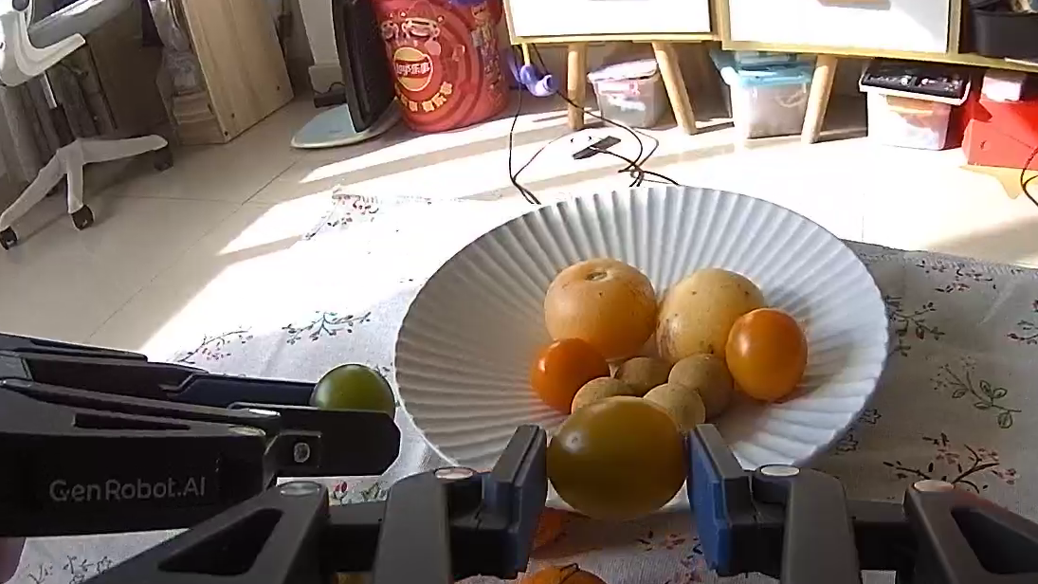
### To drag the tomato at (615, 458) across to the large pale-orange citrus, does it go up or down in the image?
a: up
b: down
a

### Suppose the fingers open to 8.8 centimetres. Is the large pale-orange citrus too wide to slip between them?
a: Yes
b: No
b

